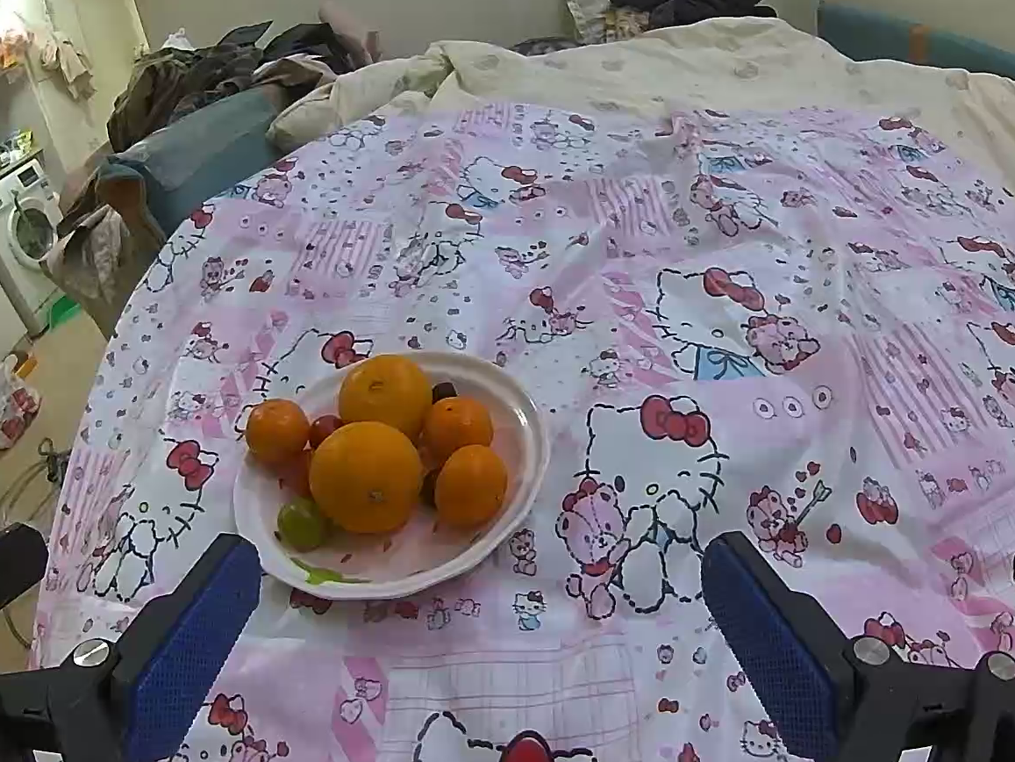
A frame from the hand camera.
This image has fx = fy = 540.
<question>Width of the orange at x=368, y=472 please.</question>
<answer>6.3 centimeters.</answer>
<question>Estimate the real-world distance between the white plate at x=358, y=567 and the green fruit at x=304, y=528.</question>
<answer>3.9 centimeters.</answer>
